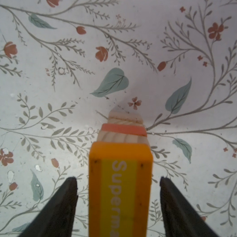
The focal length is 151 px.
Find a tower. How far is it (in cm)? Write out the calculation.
Location: (120, 156)
Endpoints: (88, 173), (152, 173)
Size in pixels = 152 - 88 = 64 px
Real size ≈ 2.8 cm
Distance = focal length × real size / size in pixels = 151 × 2.8 / 64 = 6.6 cm
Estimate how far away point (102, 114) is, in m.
0.138
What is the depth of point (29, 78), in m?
0.132
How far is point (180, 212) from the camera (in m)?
0.066
